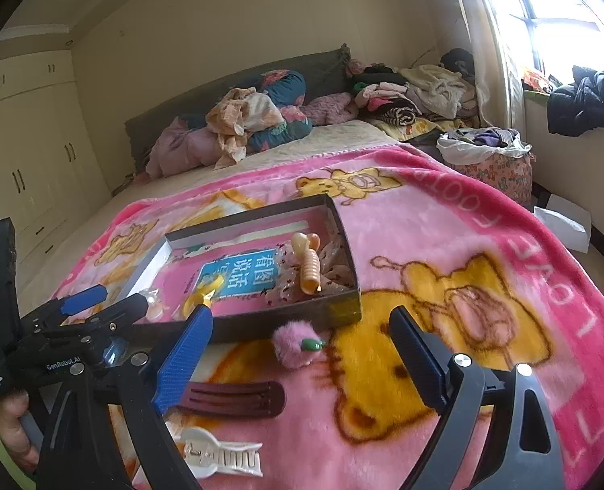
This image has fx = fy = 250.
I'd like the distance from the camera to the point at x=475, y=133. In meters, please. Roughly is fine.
1.03 meters
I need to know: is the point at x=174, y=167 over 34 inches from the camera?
yep
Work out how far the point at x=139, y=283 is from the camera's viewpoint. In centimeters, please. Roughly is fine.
31 centimeters
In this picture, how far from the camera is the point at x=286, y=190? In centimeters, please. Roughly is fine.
54 centimeters
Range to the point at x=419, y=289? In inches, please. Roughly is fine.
9 inches
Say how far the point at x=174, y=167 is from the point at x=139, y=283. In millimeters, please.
1231 millimeters
